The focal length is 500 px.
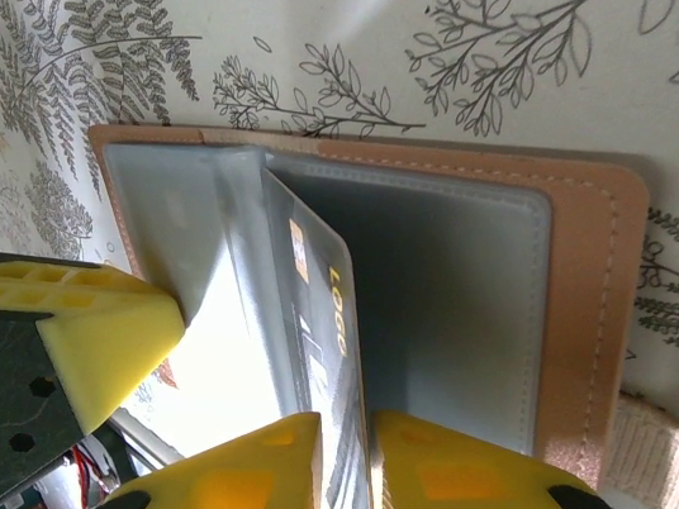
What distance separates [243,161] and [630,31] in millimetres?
82

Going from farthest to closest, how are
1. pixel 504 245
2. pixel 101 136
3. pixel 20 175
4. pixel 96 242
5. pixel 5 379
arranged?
pixel 20 175
pixel 96 242
pixel 101 136
pixel 5 379
pixel 504 245

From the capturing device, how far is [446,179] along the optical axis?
8.7 cm

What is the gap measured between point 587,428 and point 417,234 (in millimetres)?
46

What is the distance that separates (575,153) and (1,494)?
164 mm

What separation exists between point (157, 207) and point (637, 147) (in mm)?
125

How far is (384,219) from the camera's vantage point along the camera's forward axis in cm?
9.9

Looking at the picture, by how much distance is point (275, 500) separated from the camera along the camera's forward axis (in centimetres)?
6.2

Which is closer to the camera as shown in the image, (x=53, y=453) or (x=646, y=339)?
(x=646, y=339)

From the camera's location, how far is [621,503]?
0.09 m

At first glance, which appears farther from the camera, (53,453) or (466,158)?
(53,453)

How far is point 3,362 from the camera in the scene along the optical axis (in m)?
0.13

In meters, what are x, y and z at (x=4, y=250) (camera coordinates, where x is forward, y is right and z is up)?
(0.322, -0.220, 0.003)

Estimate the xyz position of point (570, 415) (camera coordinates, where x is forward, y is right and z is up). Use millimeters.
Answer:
(89, 42, -29)

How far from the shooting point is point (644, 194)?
0.226ft

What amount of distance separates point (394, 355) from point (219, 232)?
56 millimetres

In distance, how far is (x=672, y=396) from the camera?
0.08 metres

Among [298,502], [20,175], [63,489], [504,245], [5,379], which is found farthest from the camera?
[63,489]

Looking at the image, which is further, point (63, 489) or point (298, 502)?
point (63, 489)

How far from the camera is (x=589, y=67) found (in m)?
0.07

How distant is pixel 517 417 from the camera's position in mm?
97

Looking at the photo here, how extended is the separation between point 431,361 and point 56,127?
0.568ft

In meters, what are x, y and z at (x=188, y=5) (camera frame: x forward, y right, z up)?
(0.116, -0.036, 0.059)
